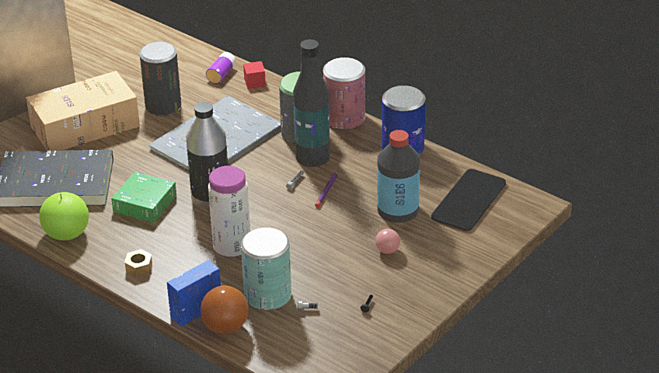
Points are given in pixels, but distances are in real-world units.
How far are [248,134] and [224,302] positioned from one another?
0.510 metres

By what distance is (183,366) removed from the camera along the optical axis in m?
3.507

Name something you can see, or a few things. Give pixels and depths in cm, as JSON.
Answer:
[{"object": "block", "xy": [254, 74], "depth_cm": 288.6}, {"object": "ball", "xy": [387, 241], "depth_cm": 249.6}]

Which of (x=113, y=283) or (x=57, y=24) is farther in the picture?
(x=57, y=24)

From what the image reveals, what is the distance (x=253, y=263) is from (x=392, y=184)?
30.2 cm

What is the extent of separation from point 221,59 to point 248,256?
2.172 ft

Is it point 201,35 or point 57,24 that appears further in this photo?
point 201,35

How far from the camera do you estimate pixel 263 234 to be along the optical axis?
2393 millimetres

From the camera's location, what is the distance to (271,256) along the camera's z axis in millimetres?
2354

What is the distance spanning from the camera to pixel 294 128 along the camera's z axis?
268.6 cm

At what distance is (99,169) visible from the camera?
267.7 cm

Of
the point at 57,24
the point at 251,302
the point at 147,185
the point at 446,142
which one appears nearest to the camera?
the point at 251,302

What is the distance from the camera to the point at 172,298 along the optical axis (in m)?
2.375

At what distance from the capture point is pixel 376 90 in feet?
14.304

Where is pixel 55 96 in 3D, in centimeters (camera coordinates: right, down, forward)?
(-48.5, -15.9, 277.7)

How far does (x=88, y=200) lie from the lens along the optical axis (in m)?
2.628

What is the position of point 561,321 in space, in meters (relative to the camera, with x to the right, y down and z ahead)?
(0.532, 0.309, 3.602)

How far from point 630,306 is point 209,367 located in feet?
3.227
